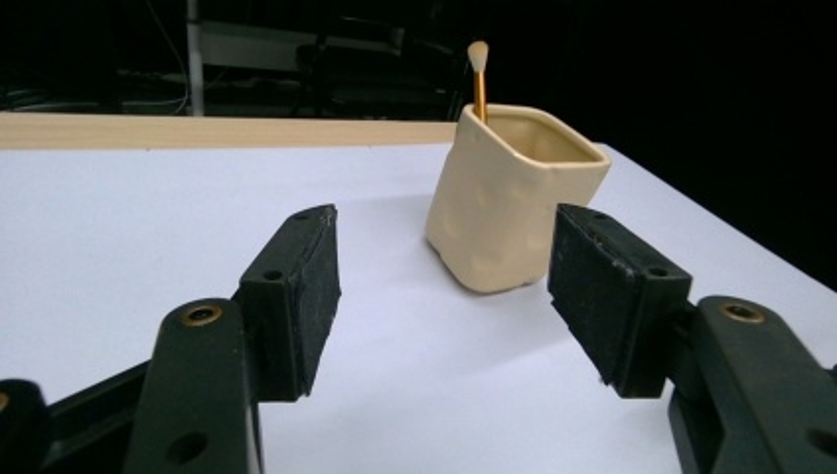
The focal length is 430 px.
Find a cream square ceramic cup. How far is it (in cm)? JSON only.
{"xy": [524, 164], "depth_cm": 23.9}
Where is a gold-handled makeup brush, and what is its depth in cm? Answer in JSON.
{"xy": [478, 50], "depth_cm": 27.2}
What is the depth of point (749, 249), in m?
0.482
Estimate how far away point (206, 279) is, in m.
0.255
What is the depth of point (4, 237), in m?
0.241
